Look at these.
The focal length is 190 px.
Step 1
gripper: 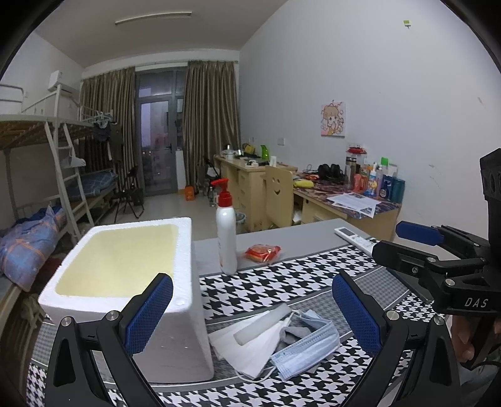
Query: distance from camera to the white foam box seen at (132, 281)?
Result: 0.269 metres
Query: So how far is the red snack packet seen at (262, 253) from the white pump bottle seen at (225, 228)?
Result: 0.130 metres
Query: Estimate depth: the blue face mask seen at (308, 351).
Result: 0.201 metres
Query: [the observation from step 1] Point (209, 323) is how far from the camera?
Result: 0.282 metres
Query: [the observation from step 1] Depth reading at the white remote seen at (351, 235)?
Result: 0.537 metres
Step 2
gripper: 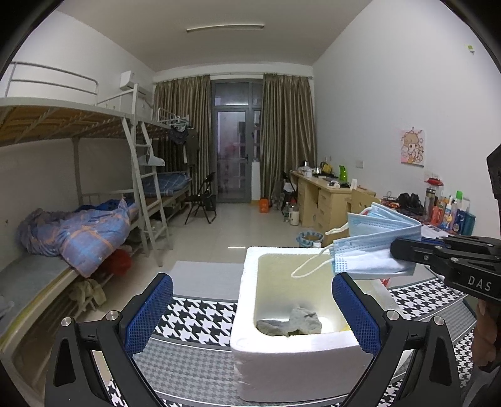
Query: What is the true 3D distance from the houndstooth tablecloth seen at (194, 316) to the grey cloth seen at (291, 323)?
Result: 0.193 metres
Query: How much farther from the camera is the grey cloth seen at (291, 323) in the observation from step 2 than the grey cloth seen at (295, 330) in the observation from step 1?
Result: 0.052 metres
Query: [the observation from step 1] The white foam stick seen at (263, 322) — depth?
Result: 0.274 metres
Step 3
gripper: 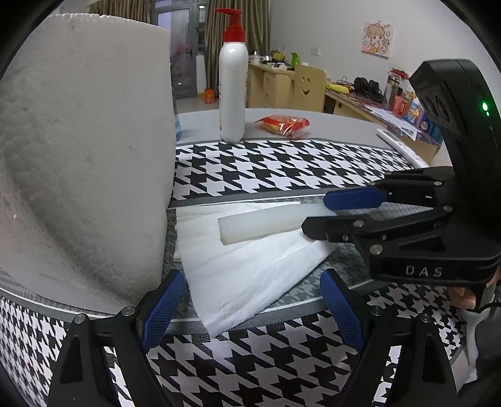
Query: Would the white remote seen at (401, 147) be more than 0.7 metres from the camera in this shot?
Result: no
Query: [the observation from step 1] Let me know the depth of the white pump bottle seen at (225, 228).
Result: 0.362 metres
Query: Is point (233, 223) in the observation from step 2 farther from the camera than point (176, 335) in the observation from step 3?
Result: yes
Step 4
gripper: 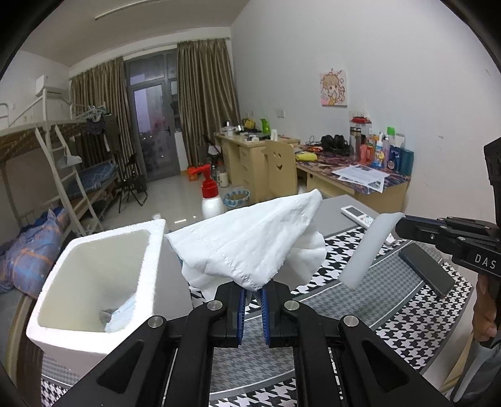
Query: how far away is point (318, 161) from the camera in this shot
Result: 1.044 metres
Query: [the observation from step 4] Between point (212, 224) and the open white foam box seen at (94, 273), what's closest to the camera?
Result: point (212, 224)
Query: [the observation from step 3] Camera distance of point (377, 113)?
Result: 0.576 metres
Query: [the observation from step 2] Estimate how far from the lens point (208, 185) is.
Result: 3.274 metres
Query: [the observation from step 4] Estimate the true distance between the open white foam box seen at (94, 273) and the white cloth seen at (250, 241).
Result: 0.269 metres
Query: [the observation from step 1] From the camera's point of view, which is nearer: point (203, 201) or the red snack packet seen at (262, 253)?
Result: the red snack packet seen at (262, 253)
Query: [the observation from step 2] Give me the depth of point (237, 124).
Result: 3.591 metres
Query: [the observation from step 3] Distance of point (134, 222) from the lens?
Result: 0.089 metres
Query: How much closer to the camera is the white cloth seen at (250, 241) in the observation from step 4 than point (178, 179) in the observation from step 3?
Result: 0.103 metres
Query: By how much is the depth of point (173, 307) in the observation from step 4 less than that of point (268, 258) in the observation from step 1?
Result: 0.266 metres
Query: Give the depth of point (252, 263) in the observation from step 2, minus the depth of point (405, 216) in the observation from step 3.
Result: 0.160 metres
